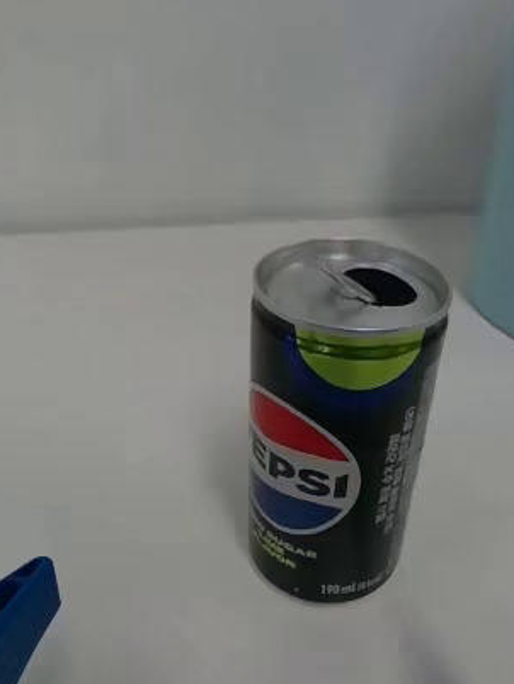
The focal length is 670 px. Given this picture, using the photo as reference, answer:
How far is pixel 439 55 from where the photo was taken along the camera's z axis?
1.442ft

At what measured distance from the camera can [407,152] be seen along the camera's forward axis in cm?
47.0

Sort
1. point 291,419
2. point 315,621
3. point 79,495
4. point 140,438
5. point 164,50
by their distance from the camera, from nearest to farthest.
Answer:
point 291,419 → point 315,621 → point 79,495 → point 140,438 → point 164,50

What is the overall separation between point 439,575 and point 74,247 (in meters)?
0.316

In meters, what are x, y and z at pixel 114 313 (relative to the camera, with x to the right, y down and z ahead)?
(-0.076, -0.015, 0.369)

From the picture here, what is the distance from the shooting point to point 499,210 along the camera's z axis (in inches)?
13.43

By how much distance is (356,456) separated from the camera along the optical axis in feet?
0.574

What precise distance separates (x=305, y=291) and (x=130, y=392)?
0.157 metres

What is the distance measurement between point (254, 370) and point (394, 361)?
41 mm

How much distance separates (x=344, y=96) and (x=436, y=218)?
0.369ft

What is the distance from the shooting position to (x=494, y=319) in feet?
1.181

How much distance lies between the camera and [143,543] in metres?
0.232

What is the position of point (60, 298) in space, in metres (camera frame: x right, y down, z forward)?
(-0.108, -0.023, 0.383)

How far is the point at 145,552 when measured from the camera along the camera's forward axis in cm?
22.9

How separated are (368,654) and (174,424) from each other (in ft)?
0.435

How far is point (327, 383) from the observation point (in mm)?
163

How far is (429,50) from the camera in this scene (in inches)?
17.18

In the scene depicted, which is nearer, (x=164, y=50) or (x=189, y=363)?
(x=189, y=363)

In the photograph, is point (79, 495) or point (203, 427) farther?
point (203, 427)

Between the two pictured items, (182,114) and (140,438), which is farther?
(182,114)

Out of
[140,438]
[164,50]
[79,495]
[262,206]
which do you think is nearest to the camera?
[79,495]

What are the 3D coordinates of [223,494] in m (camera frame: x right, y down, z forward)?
(-0.012, 0.058, 0.253)

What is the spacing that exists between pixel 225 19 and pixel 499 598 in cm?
35.6
